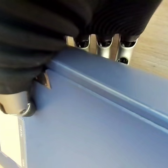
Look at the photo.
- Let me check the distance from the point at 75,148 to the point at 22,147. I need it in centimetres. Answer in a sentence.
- The actual distance between the point at 75,148 and the point at 22,147 is close to 8.6 cm.
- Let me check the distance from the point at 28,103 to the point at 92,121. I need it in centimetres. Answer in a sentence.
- The actual distance between the point at 28,103 and the point at 92,121 is close to 5.3 cm.
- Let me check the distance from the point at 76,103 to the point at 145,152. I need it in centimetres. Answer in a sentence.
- The actual distance between the point at 76,103 and the point at 145,152 is close to 5.2 cm.
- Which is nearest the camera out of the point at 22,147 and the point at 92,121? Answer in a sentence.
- Between the point at 92,121 and the point at 22,147, the nearer to the camera turns out to be the point at 92,121.
